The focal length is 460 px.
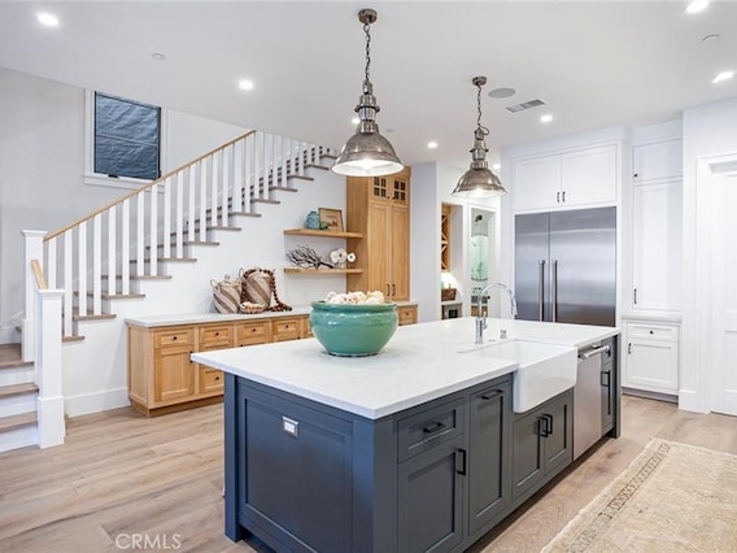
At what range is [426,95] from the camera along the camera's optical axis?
4.01 metres

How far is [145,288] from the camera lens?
4.56m

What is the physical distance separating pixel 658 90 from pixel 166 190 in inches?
184

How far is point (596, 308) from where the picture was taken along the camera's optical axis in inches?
199

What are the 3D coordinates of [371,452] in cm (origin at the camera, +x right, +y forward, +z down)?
(1, 155, 60)

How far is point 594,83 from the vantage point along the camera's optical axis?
380cm

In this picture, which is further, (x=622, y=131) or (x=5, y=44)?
(x=622, y=131)

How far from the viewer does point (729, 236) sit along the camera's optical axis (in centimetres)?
430

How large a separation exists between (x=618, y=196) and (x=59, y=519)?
5422mm

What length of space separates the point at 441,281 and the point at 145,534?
518cm

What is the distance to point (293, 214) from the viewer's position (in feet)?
19.5

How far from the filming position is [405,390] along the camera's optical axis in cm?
172

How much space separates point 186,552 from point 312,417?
3.38ft

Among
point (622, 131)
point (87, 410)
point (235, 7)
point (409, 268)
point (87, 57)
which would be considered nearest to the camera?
point (235, 7)

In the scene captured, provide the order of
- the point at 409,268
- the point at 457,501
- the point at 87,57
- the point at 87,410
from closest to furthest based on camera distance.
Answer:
1. the point at 457,501
2. the point at 87,57
3. the point at 87,410
4. the point at 409,268

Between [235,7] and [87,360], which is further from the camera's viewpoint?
[87,360]

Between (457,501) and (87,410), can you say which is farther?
(87,410)

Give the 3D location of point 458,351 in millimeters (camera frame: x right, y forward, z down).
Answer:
(507, 2596, 421)

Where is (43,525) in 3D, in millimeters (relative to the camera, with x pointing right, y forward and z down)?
(-1691, 2335, 1292)

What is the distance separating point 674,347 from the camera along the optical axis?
15.3 feet

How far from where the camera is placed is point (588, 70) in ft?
11.6

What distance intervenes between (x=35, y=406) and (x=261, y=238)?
2852mm

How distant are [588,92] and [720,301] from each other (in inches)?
91.1
